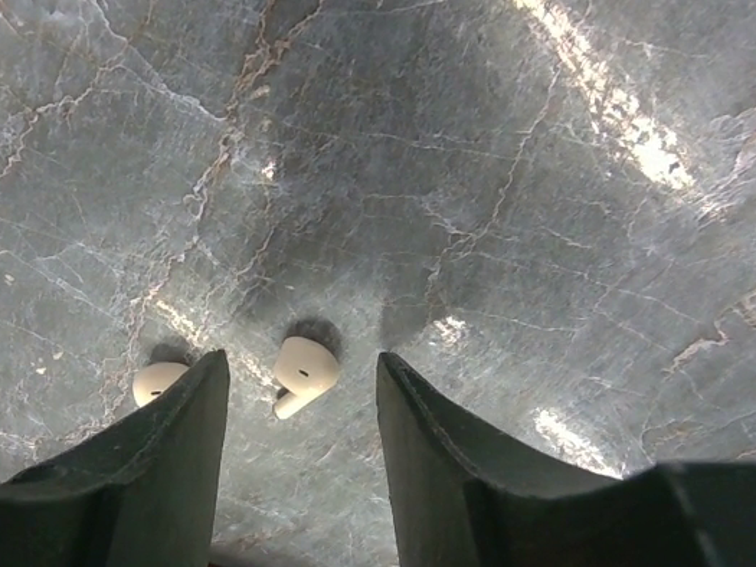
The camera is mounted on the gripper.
From the tips of the fingers, how far is it to the seated white earbud at (304,367)?
=> I estimate 0.7 centimetres.
